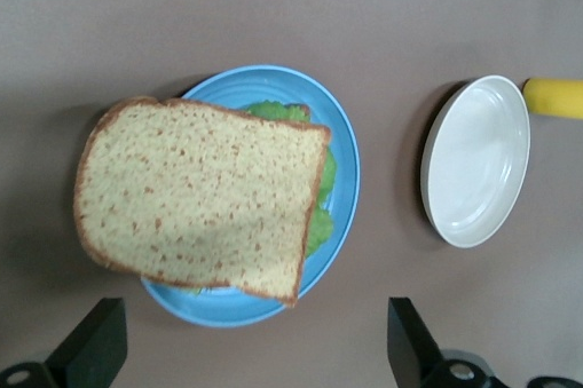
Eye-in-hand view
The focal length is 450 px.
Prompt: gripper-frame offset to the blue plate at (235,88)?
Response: left: 2.8 centimeters; up: 8.5 centimeters; forward: 17.4 centimeters

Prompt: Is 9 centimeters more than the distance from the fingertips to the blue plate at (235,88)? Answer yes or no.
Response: no

